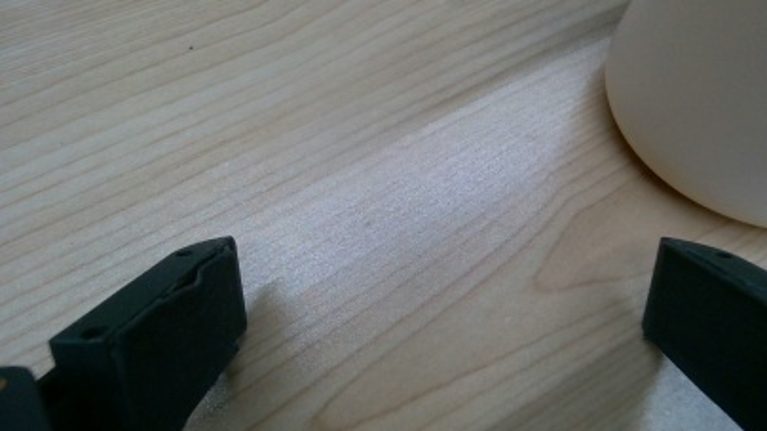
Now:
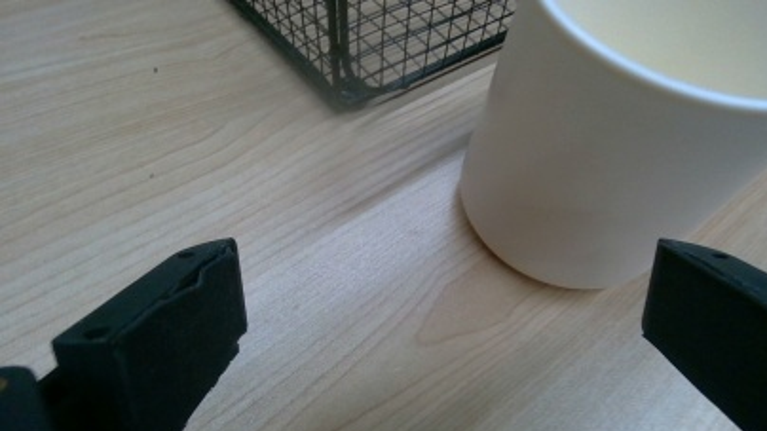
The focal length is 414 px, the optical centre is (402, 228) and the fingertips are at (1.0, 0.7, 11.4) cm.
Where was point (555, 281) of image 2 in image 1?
[742, 216]
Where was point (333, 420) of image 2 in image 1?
[415, 381]
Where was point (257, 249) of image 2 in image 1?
[319, 146]
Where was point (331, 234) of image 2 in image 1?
[418, 132]
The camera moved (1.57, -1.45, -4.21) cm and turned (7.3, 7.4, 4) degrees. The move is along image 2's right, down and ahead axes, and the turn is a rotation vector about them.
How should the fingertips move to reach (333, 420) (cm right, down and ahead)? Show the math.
Match in image 1: (415, 381)
Lens distortion: small
Corrected for the turn = (415, 381) rotated by (-7.3, -7.4, -4) degrees = (374, 445)
Parallax in x = 374 - 333 = 41 px
Pixels from centre = 374 - 402 = -28 px
Depth = (focal length * move right - pixels from centre * move ahead) / parallax = (414 * 1.57 - (-28) * (-4.21)) / 41 = (649.98 - 117.88) / 41 = 532.1 / 41 = 13.0 cm
Right of the camera = (x - centre x) * depth / focal length = (333 - 402) * 13.0 / 414 = -2.2 cm
Down from the camera = (y - centre y) * depth / focal length = (420 - 228) * 13.0 / 414 = 6.0 cm
From the fingertips = (right, down, depth) - fingertips = (-2.2, 6.0, 13.0) - (1.0, 0.7, 11.4) = (-3.2, 5.3, 1.6) cm
Would the fingertips close on that exact spot? no
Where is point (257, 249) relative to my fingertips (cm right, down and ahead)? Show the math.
Match in image 1: (319, 146)
Lens distortion: small
Corrected for the turn = (319, 146) rotated by (-7.3, -7.4, -4) degrees = (260, 206)
Parallax in y = 206 - 249 = -43 px
Pixels from centre = 206 - 228 = -22 px
Depth = (focal length * move down - pixels from centre * move ahead) / parallax = (414 * (-1.45) - (-22) * (-4.21)) / (-43) = (-600.3 - 92.62) / (-43) = -692.92 / (-43) = 16.1 cm
Right of the camera = (x - centre x) * depth / focal length = (257 - 402) * 16.1 / 414 = -5.6 cm
Down from the camera = (y - centre y) * depth / focal length = (249 - 228) * 16.1 / 414 = 0.8 cm
From the fingertips = (right, down, depth) - fingertips = (-5.6, 0.8, 16.1) - (1.0, 0.7, 11.4) = (-6.6, 0.1, 4.7) cm
Would the fingertips close on that exact spot? no
